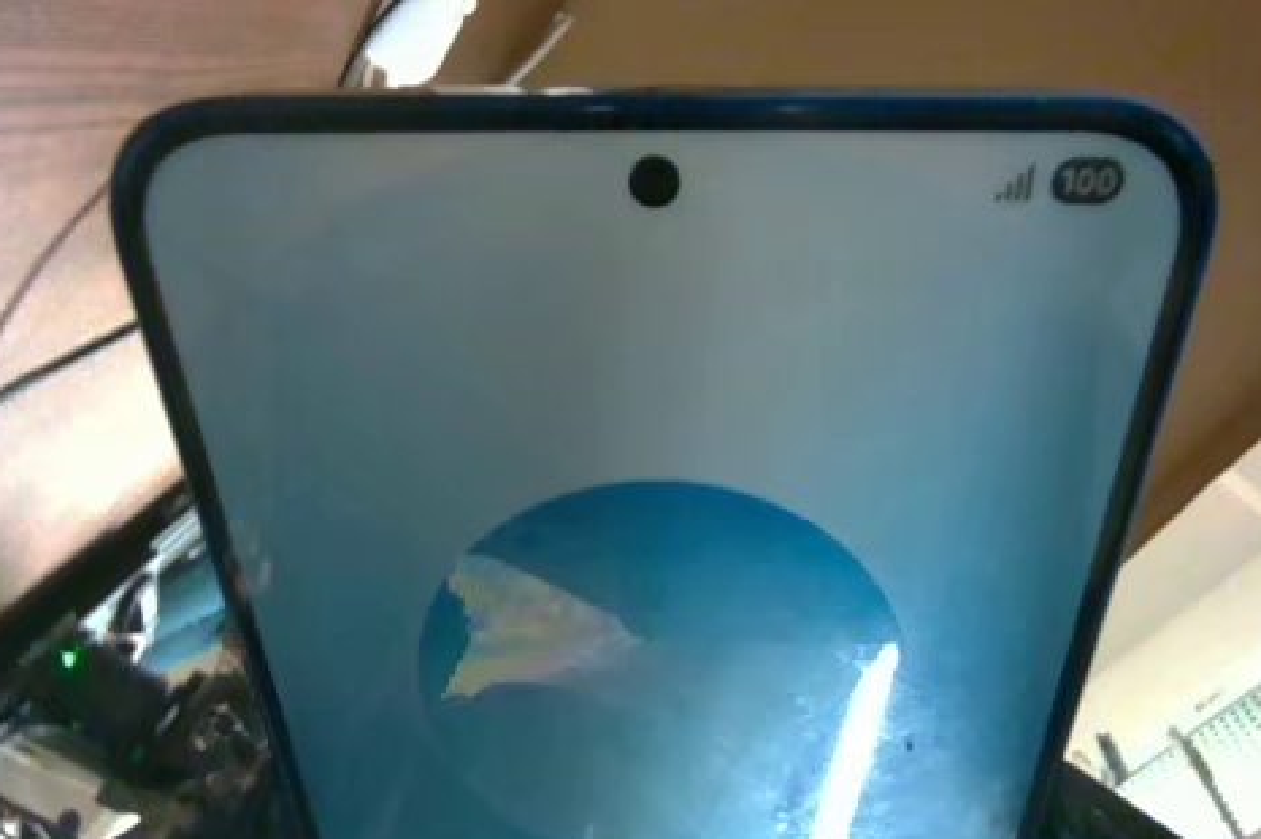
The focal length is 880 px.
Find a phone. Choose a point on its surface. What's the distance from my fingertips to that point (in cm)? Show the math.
Where the fingertips would meet: at (671, 800), depth ≈ 9.5 cm
Phone: at (664, 377), depth ≈ 6.8 cm
Ahead = object depth - fingertip depth = 6.8 - 9.5 = -2.7 cm
Right of the fingertips ≈ 0.0 cm
Down from the fingertips ≈ -4.2 cm
Distance = √(ahead² + right² + down²) = √((-2.7)² + 0.0² + (-4.2)²) = 5.0 cm
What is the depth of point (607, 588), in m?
0.076
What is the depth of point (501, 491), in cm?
7.2
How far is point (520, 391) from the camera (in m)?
0.068
